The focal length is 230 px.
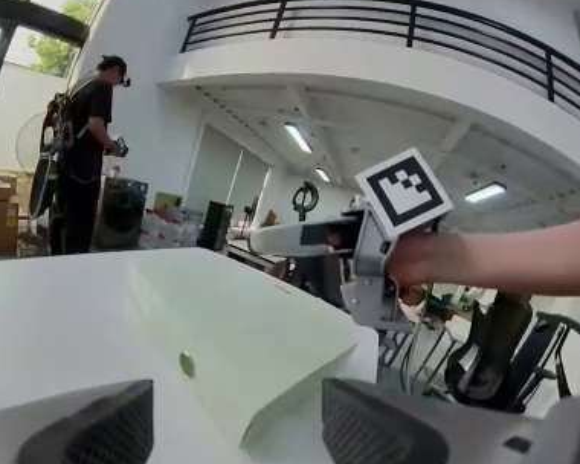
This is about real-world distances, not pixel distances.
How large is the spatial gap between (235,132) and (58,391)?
5.30 m

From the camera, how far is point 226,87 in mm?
3277

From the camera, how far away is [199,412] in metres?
0.16

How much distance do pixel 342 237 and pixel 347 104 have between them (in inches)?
131.07

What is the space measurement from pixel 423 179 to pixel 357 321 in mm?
145

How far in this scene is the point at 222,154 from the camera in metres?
4.66

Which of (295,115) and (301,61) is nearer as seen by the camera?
(301,61)

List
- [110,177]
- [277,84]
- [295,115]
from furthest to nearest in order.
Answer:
[295,115], [277,84], [110,177]

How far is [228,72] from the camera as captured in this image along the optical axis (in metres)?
2.46

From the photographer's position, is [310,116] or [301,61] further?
[310,116]

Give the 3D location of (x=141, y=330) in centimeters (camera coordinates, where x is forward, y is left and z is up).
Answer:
(23.6, 19.0, -12.5)

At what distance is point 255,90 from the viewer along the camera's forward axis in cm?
323.2

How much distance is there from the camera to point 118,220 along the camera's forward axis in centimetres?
218.1

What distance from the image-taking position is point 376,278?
216 mm

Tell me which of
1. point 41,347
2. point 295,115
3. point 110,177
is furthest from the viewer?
point 295,115

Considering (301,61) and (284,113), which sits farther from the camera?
(284,113)

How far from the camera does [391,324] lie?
0.21 metres

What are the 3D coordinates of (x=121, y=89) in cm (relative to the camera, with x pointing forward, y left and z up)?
(231.7, 207.1, 199.8)

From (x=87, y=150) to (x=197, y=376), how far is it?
1734 millimetres

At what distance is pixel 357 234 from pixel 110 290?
1.220 ft

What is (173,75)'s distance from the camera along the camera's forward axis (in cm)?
274.2

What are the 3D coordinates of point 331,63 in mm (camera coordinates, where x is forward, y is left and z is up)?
(2101, -469, 1663)

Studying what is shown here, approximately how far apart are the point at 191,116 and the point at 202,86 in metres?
0.55
